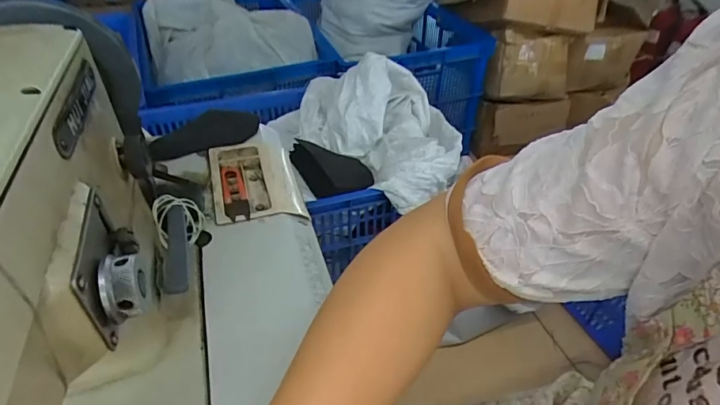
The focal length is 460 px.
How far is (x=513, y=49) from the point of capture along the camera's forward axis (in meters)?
1.527

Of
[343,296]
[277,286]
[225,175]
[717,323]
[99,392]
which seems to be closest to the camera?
[717,323]

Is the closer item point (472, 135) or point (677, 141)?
point (677, 141)

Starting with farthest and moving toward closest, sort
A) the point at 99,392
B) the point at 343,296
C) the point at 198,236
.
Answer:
the point at 198,236 > the point at 99,392 > the point at 343,296

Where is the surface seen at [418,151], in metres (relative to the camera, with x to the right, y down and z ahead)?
(0.097, -0.085, 0.762)

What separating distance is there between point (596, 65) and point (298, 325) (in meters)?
1.730

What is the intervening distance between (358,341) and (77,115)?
226 millimetres

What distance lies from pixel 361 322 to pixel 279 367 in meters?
0.151

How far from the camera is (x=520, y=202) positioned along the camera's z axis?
0.889ft

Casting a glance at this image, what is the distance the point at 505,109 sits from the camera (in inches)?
63.14

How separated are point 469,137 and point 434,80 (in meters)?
0.284

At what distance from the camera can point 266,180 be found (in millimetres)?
564

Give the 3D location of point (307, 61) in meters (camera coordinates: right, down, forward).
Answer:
(-0.151, -0.405, 1.313)

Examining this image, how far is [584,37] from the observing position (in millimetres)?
1578

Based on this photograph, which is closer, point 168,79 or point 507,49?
point 168,79

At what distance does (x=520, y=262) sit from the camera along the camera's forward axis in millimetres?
273

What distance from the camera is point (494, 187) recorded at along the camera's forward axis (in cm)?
29.0

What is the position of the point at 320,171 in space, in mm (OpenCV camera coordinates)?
(-68, -53, 776)

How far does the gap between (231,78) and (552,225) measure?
1131 millimetres

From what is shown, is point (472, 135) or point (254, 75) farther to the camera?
point (472, 135)

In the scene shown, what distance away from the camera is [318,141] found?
0.824 metres

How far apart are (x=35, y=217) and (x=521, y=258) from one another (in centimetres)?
25.9

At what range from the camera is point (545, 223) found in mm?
263
